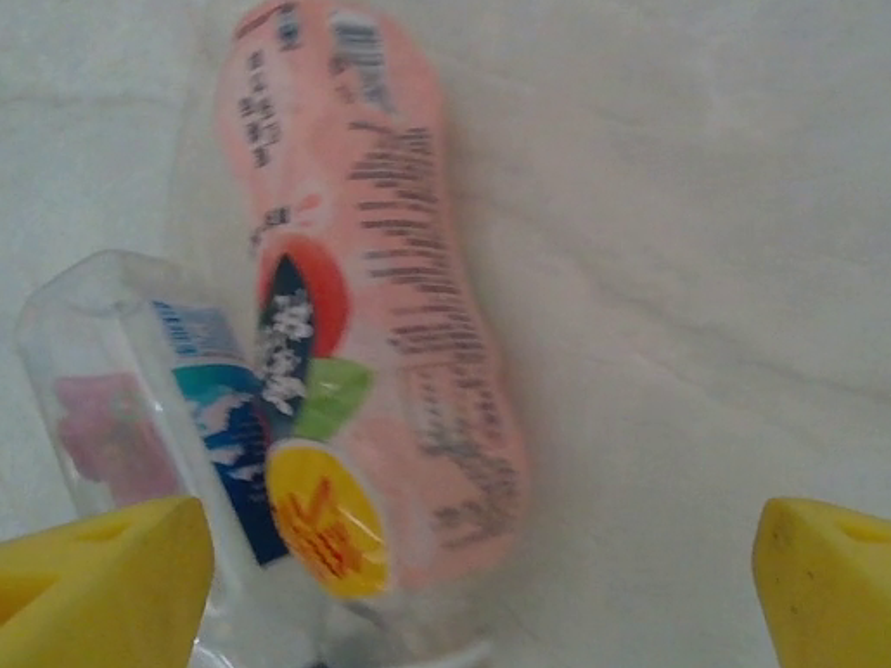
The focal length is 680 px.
[INFO] finger-to-pink bottle seen at column 378, row 312 gap: 8.9 centimeters
